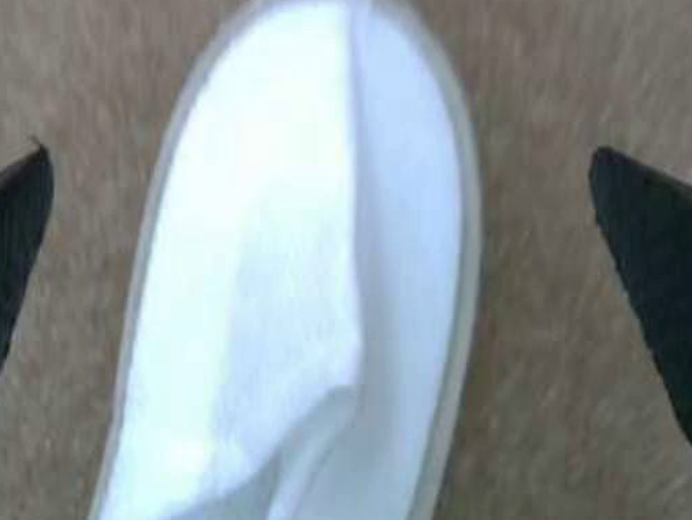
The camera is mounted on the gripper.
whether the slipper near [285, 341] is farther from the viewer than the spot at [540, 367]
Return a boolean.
false

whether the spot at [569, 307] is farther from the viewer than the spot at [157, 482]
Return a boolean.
true

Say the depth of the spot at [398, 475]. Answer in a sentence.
It's about 18.5 cm away.

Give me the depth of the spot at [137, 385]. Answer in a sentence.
That's 19.0 cm.

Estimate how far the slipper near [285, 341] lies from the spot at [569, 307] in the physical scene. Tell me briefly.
Roughly 9.2 cm.

